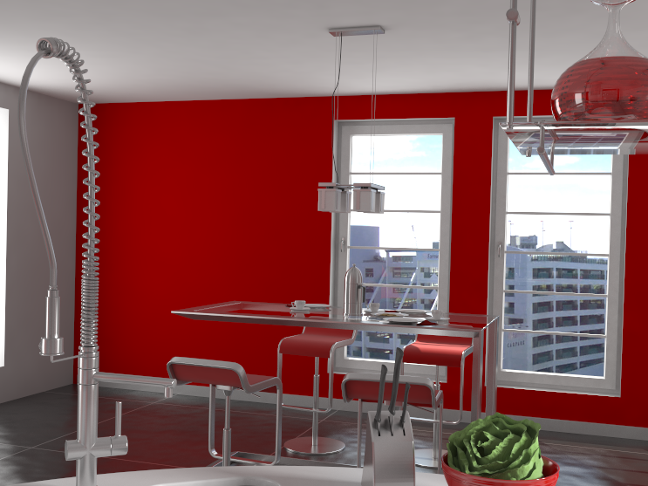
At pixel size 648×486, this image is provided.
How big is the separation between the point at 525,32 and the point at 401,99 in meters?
1.99

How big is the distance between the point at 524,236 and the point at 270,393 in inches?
98.1

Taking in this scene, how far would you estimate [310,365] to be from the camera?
6.49 meters

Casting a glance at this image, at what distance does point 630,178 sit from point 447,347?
200 cm

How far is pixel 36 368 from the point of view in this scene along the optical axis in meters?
6.77

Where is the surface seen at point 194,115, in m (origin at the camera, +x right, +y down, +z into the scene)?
(-1.13, -1.12, 6.84)

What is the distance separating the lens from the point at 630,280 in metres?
5.67

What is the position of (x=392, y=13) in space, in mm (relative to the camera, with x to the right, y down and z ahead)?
(354, -1190, 4024)

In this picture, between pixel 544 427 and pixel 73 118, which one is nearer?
pixel 544 427

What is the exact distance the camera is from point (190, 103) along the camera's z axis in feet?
22.5

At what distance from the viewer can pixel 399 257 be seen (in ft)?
20.9

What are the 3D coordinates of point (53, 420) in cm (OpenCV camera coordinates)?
(-203, 133, 585)

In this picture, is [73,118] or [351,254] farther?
[73,118]

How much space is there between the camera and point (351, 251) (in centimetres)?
650

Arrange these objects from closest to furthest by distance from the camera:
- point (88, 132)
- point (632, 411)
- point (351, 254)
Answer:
point (88, 132)
point (632, 411)
point (351, 254)

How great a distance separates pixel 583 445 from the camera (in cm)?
544

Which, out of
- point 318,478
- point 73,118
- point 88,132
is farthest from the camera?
point 73,118

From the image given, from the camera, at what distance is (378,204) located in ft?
14.3

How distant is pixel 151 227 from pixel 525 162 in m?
3.30

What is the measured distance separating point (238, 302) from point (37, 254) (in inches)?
105

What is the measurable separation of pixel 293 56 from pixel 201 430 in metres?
2.73

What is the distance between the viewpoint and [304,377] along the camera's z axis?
256 inches

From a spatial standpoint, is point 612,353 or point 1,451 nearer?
point 1,451
